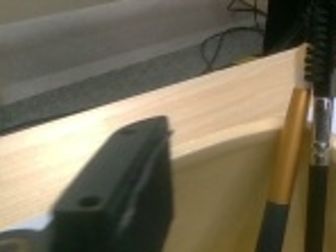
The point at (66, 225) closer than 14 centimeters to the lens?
Yes
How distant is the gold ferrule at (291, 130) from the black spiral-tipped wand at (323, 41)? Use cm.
3.0
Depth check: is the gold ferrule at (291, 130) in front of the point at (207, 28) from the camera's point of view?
Yes
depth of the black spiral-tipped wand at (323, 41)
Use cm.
12.8
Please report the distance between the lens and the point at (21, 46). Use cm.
153.1
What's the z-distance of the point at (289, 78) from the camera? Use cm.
42.1
